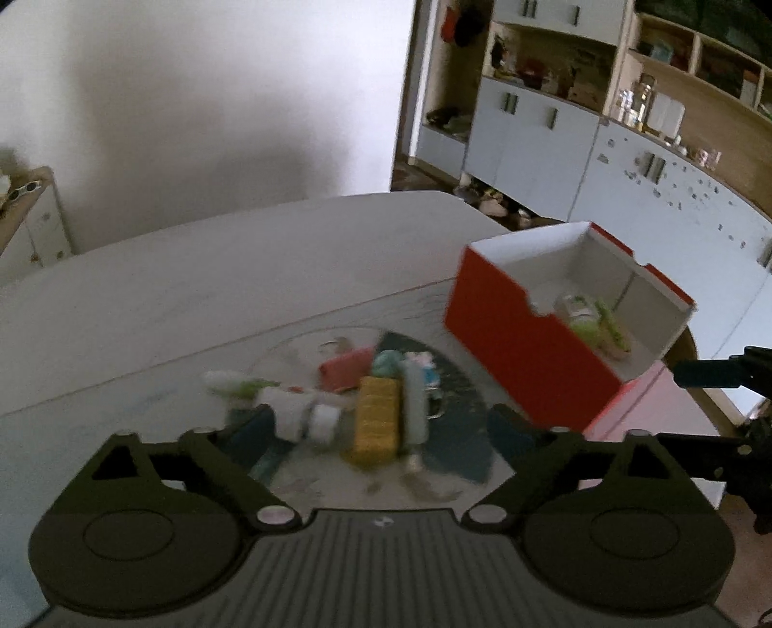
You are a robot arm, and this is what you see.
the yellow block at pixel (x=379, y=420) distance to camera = 26.4 cm
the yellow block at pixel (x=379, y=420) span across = 3.5 cm
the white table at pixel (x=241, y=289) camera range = 40.0 cm
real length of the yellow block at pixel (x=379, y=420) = 7.4 cm
